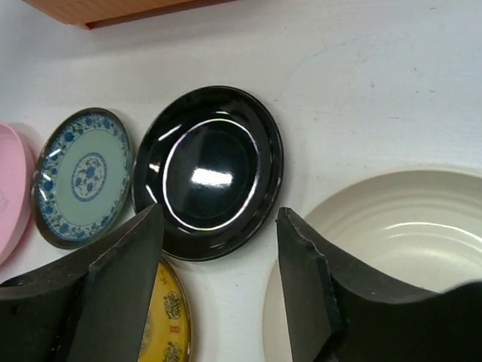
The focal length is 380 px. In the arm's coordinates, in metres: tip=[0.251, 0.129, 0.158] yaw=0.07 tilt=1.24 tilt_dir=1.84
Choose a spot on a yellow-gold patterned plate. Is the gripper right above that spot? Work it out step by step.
Yellow-gold patterned plate: at (165, 344)
Spot straight below the gripper: (322, 248)
Offset right in the image ≈ -0.134 m
Offset up in the image ≈ -0.073 m
Image right, in the arm's axes = (cos(yaw), sin(yaw)) = (cos(0.07), sin(0.07)) = (0.998, 0.070)
Image up, in the arm's axes = (-sin(yaw), cos(yaw)) = (-0.070, 0.998)
Move = offset right × image right + offset up × image up = -0.134 × (0.998, 0.070) + (-0.073) × (-0.070, 0.998) = (-0.129, -0.082) m
Target = tip + move = (0.251, 0.129) + (-0.129, -0.082) = (0.122, 0.047) m
Distance to move = √((-0.129)² + (-0.082)²) = 0.153 m
Lined up (within 0.02 m)? 0.153 ≥ 0.02, so no
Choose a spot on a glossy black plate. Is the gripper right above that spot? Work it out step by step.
Glossy black plate: at (210, 159)
Spot straight below the gripper: (322, 248)
Offset right in the image ≈ -0.093 m
Offset up in the image ≈ 0.081 m
Image right, in the arm's axes = (cos(yaw), sin(yaw)) = (cos(0.07), sin(0.07)) = (0.998, 0.070)
Image up, in the arm's axes = (-sin(yaw), cos(yaw)) = (-0.070, 0.998)
Move = offset right × image right + offset up × image up = -0.093 × (0.998, 0.070) + 0.081 × (-0.070, 0.998) = (-0.098, 0.074) m
Target = tip + move = (0.251, 0.129) + (-0.098, 0.074) = (0.153, 0.203) m
Distance to move = √((-0.098)² + 0.074²) = 0.123 m
Lined up (within 0.02 m)? 0.123 ≥ 0.02, so no
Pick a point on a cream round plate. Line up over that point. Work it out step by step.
Cream round plate: at (437, 229)
Spot straight below the gripper: (322, 248)
Offset right in the image ≈ 0.075 m
Offset up in the image ≈ 0.009 m
Image right, in the arm's axes = (cos(yaw), sin(yaw)) = (cos(0.07), sin(0.07)) = (0.998, 0.070)
Image up, in the arm's axes = (-sin(yaw), cos(yaw)) = (-0.070, 0.998)
Move = offset right × image right + offset up × image up = 0.075 × (0.998, 0.070) + 0.009 × (-0.070, 0.998) = (0.074, 0.014) m
Target = tip + move = (0.251, 0.129) + (0.074, 0.014) = (0.325, 0.143) m
Distance to move = √(0.074² + 0.014²) = 0.075 m
Lined up to begin with (within 0.02 m)? 0.075 ≥ 0.02, so no
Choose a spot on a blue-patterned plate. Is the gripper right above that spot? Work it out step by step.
Blue-patterned plate: at (83, 172)
Spot straight below the gripper: (322, 248)
Offset right in the image ≈ -0.256 m
Offset up in the image ≈ 0.091 m
Image right, in the arm's axes = (cos(yaw), sin(yaw)) = (cos(0.07), sin(0.07)) = (0.998, 0.070)
Image up, in the arm's axes = (-sin(yaw), cos(yaw)) = (-0.070, 0.998)
Move = offset right × image right + offset up × image up = -0.256 × (0.998, 0.070) + 0.091 × (-0.070, 0.998) = (-0.262, 0.073) m
Target = tip + move = (0.251, 0.129) + (-0.262, 0.073) = (-0.011, 0.202) m
Distance to move = √((-0.262)² + 0.073²) = 0.272 m
Lined up (within 0.02 m)? 0.272 ≥ 0.02, so no
